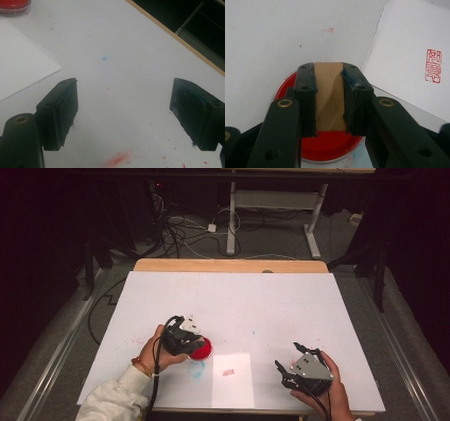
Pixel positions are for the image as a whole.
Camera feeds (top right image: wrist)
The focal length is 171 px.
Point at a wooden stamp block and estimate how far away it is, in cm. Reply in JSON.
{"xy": [330, 97], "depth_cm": 9.8}
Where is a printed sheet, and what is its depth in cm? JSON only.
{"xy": [426, 61], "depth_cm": 15.7}
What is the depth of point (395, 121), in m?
0.07
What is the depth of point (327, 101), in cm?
9.8
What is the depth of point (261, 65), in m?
0.16
